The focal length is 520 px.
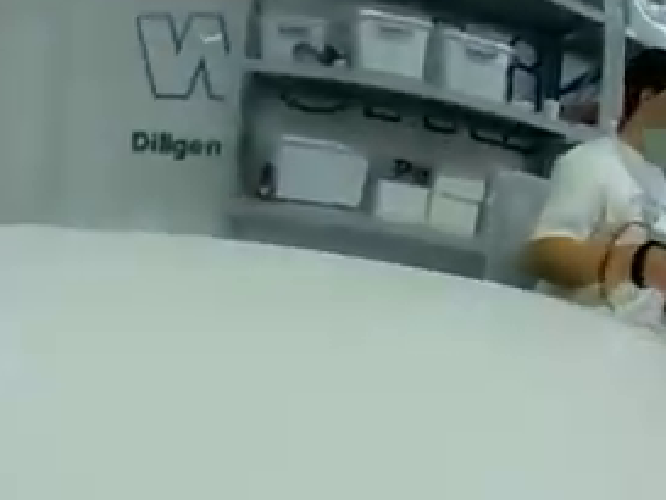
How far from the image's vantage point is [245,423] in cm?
29.3

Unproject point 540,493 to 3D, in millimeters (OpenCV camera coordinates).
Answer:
(134, 135, 272)

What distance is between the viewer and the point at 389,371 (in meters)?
0.417

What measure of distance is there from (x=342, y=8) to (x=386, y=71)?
2.482 ft

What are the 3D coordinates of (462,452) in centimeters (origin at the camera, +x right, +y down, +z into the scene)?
(8.7, 12.2, 30.6)

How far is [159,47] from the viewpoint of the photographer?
2388 mm

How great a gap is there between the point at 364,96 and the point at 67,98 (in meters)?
1.471

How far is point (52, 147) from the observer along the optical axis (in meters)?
2.356

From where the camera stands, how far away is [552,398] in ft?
1.401

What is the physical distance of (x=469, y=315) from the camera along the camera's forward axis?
656mm

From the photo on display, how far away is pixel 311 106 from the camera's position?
2490 mm

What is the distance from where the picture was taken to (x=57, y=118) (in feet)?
7.667

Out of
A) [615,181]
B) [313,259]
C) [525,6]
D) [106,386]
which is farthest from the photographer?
[525,6]

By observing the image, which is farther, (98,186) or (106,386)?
(98,186)

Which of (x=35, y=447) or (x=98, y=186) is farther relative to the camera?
(x=98, y=186)

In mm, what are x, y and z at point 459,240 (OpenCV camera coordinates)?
(548, -60, 2200)

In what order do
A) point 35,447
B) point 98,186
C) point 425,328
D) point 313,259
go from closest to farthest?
point 35,447, point 425,328, point 313,259, point 98,186

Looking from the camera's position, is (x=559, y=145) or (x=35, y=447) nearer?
(x=35, y=447)

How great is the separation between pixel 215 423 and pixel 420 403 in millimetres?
157

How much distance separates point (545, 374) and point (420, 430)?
0.226 m

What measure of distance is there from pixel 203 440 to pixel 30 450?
98mm

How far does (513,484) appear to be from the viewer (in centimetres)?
27.8

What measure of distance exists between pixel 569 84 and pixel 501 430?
2724 millimetres
